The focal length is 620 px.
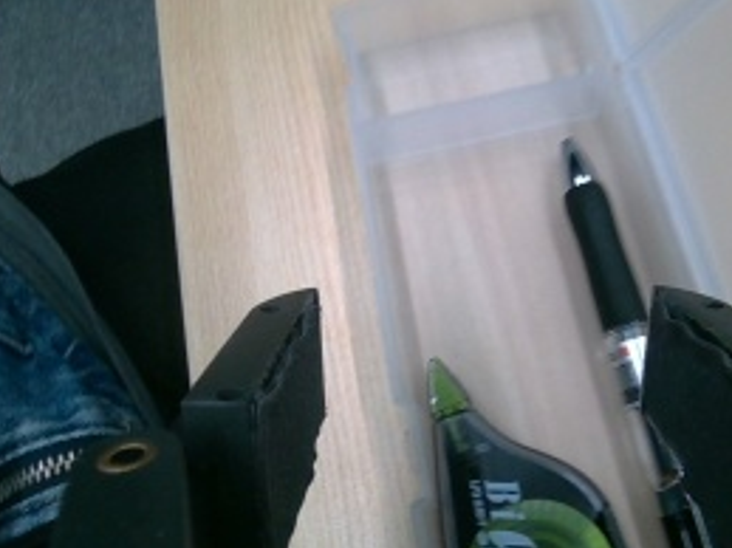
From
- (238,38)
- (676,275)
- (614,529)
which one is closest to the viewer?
(614,529)

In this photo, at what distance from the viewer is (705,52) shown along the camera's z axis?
0.17 m

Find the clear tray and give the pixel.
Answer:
(668, 190)

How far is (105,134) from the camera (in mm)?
979

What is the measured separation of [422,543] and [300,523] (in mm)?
30

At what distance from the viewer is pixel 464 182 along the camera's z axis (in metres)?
0.17

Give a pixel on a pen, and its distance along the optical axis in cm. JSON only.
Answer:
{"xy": [603, 252], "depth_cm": 14.7}

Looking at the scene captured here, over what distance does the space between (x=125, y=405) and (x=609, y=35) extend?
19.7cm

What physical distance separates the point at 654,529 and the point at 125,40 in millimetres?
1109

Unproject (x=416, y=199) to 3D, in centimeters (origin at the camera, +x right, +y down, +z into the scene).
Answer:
(1.5, -2.1, 17.1)

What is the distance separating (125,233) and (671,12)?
0.22 meters

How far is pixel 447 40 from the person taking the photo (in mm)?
187

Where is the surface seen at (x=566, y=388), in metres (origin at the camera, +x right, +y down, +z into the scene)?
(0.049, 0.028, 0.144)

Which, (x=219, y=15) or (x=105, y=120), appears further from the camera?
(x=105, y=120)

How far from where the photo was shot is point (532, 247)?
15.9 cm

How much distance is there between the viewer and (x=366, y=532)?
143 mm

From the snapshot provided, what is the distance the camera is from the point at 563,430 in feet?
0.46

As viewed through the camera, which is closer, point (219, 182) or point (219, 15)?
point (219, 182)

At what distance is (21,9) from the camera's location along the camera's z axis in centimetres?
112.6
